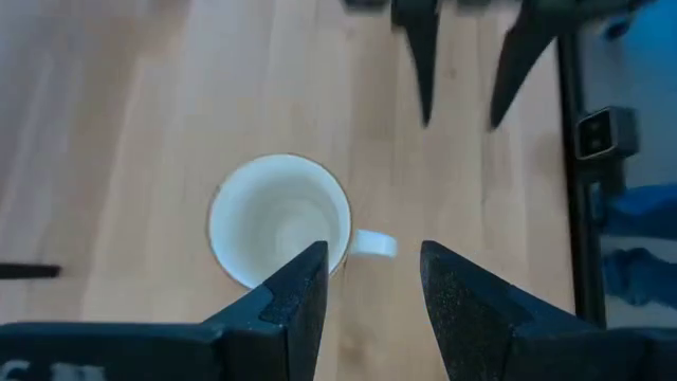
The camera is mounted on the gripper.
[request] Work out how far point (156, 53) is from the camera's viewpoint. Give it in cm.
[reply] It's 37.0cm away.
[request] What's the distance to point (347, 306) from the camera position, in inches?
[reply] I'd estimate 13.0in.
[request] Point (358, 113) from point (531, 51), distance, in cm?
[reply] Roughly 18.7cm in a straight line.
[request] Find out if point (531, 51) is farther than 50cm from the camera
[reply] no
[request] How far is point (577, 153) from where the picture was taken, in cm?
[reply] Looks like 36.2cm.
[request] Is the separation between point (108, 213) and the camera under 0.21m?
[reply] no
